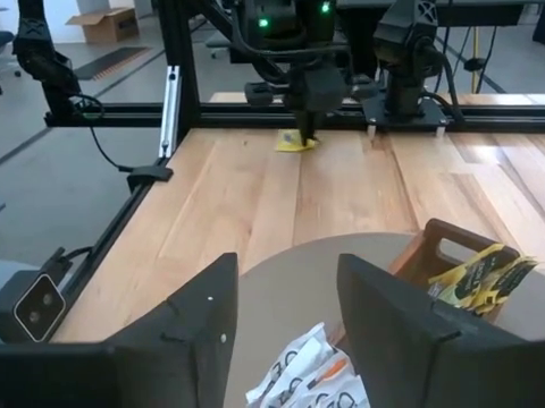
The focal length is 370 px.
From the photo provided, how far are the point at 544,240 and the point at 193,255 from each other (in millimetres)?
365

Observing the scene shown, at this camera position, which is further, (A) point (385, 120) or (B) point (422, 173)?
(A) point (385, 120)

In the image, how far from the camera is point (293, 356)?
0.660 ft

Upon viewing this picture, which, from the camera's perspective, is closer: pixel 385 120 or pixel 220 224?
pixel 220 224

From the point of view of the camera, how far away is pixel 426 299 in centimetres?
7.6

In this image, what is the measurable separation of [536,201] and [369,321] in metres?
0.47

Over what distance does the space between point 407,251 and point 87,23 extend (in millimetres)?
5518

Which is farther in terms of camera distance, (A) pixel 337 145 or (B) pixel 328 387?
(A) pixel 337 145

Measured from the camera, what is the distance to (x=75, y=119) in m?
0.67

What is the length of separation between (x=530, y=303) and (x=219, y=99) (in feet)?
2.02

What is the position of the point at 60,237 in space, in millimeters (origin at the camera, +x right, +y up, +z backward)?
(-1005, -159, -1696)

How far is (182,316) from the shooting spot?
0.215ft

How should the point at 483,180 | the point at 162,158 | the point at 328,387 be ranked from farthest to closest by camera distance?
the point at 162,158
the point at 483,180
the point at 328,387

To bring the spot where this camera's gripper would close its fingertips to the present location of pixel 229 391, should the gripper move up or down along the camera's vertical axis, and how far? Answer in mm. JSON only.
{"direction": "down", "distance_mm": 116}

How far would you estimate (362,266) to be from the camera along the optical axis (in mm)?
95

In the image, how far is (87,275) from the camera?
0.36 metres

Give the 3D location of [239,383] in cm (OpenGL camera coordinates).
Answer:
(-2.5, -13.2, -26.7)

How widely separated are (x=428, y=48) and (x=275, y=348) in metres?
0.47

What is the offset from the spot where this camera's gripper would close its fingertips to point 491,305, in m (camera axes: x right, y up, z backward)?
(0.131, -0.045, -0.125)

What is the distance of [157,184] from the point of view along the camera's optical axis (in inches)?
19.59

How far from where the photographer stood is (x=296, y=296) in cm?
33.4

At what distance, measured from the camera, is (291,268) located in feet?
1.19

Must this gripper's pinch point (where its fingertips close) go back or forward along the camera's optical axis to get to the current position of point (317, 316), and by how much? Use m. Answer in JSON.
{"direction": "forward", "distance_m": 0.206}

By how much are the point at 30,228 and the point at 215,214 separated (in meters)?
1.75

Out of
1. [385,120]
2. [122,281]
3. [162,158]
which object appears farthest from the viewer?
[385,120]

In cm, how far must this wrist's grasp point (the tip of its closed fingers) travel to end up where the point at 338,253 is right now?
27.8

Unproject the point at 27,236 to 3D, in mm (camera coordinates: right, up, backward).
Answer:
(-1174, -155, -1704)
